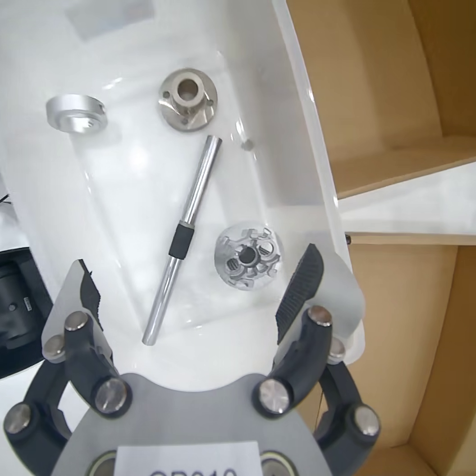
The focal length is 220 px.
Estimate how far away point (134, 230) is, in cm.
22.5
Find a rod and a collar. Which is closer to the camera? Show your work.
Rod: at (181, 239), depth ~ 21.4 cm
Collar: at (74, 112), depth ~ 17.0 cm
Compare the depths: 17.0 < 21.4
Closer to the camera: collar
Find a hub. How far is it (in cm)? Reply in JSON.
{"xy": [248, 258], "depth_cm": 16.6}
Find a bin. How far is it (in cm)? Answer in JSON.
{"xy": [119, 189], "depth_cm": 22.0}
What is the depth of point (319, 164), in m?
0.136
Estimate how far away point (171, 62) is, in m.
0.202
